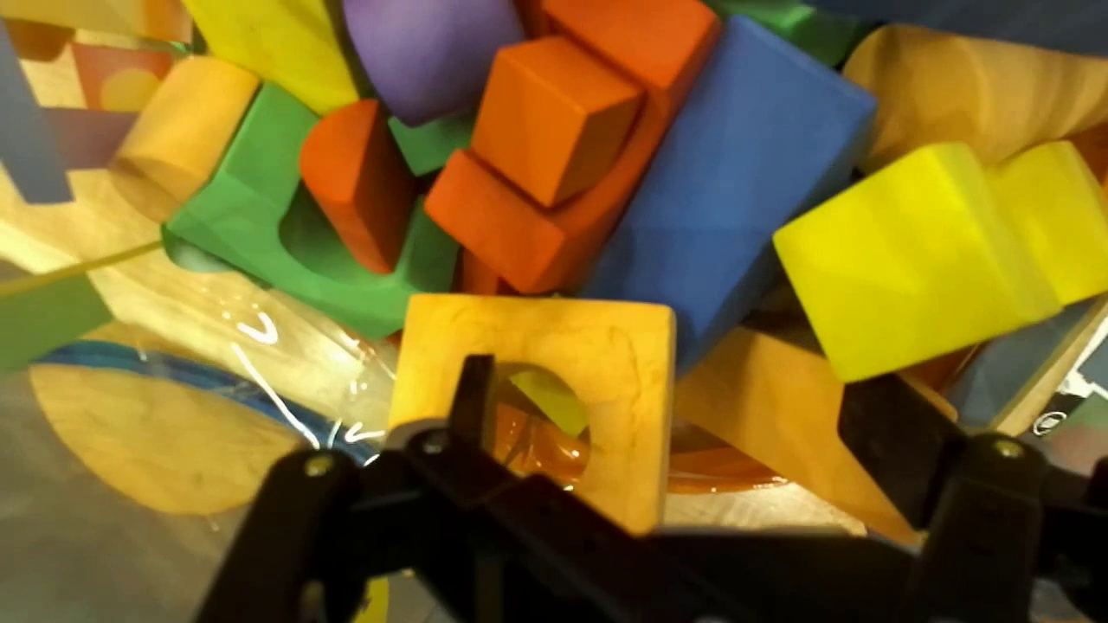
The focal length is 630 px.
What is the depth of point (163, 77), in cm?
17.6
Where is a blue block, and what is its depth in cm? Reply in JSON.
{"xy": [763, 148], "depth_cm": 14.0}
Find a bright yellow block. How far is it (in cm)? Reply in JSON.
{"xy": [917, 278], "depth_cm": 12.2}
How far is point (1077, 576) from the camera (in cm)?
11.2
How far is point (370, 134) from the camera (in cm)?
18.1
